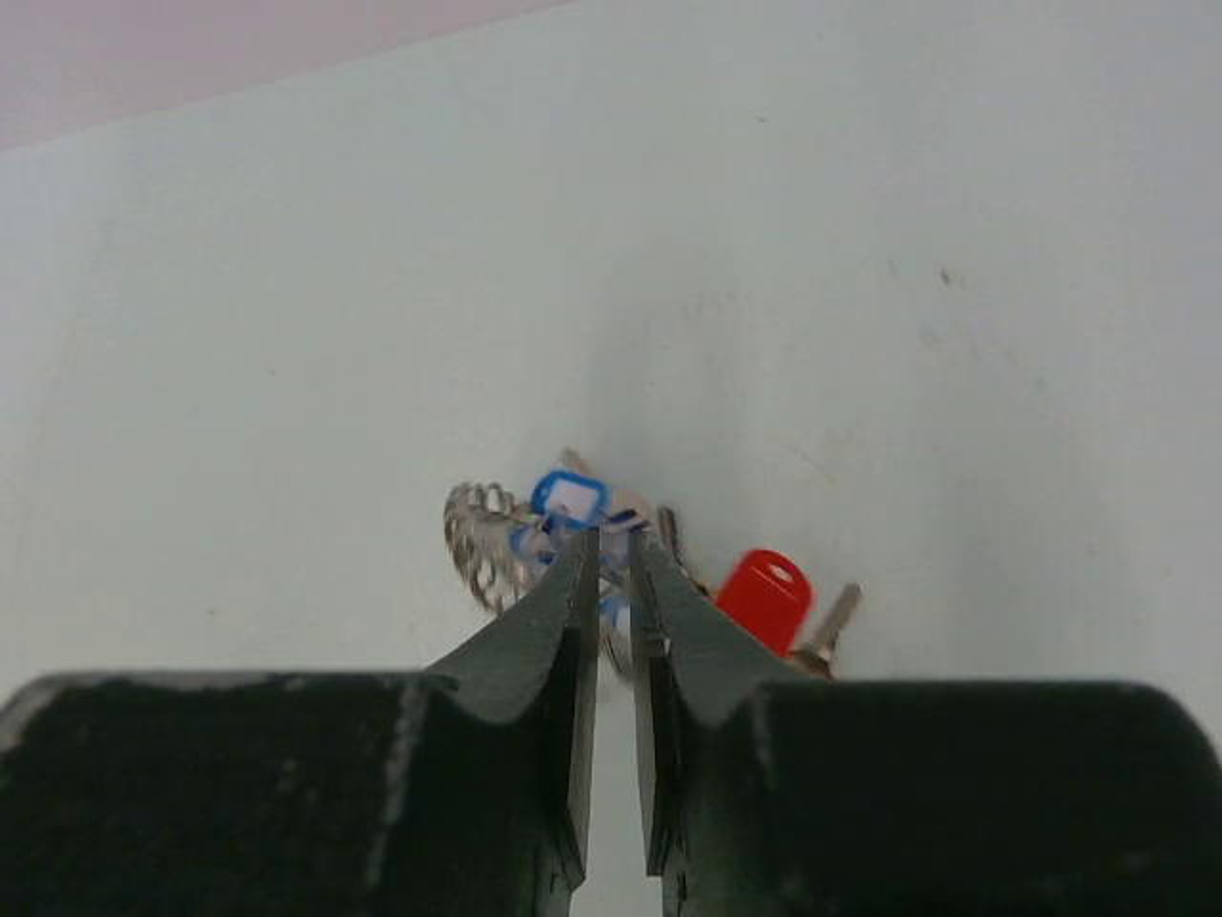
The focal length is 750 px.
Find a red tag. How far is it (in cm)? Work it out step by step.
Position in the image: (766, 593)
Edges: (735, 570), (800, 620)
Size in the image = √((800 - 735)² + (620 - 570)²) = 82 px
Physical size ≈ 3.1 cm
Depth = focal length × physical size / size in the image = 750 × 3.1 / 82 = 28.4 cm
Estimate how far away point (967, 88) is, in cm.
37.0
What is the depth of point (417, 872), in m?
0.041
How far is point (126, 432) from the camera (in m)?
0.427
